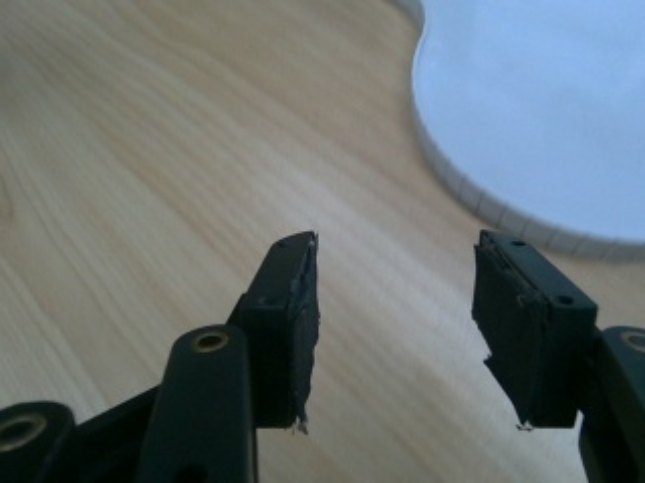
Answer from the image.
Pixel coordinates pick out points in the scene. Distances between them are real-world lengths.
The vector from the spot at pixel (164, 178) to the spot at pixel (414, 43) has a length of 14.5 centimeters.
In this image, the depth of the spot at pixel (414, 43) is roughly 22.9 centimeters.
Looking through the camera, the spot at pixel (49, 83) is about 26.0 centimeters away.
The spot at pixel (248, 244) has a depth from the camera of 19.0 centimeters.
The camera sees the spot at pixel (164, 178) at a depth of 21.5 centimeters.
In camera coordinates, the spot at pixel (436, 248) has a depth of 17.4 centimeters.
The scene depth at the spot at pixel (408, 451) is 14.4 centimeters.
The direct distance between the spot at pixel (468, 312) and the spot at pixel (436, 248) works out to 2.9 centimeters.
